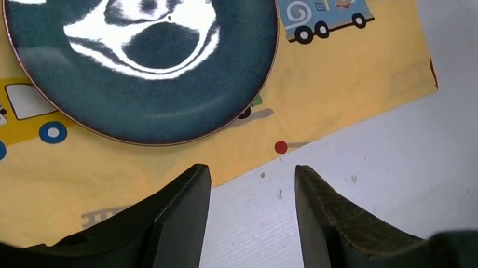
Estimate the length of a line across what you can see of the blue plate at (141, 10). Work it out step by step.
True size: about 21.2 cm
Opposite edges: (6, 24), (277, 24)
Size in pixels = 277 - 6 = 271 px
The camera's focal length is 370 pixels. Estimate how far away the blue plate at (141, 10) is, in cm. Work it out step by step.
Depth = focal length * true size / size in pixels = 370 * 21.2 / 271 = 28.9 cm
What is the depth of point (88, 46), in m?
0.290
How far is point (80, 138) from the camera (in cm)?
29.1
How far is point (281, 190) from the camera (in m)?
0.368
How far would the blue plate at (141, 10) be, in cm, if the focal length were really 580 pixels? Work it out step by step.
Depth = focal length * true size / size in pixels = 580 * 21.2 / 271 = 45.4 cm
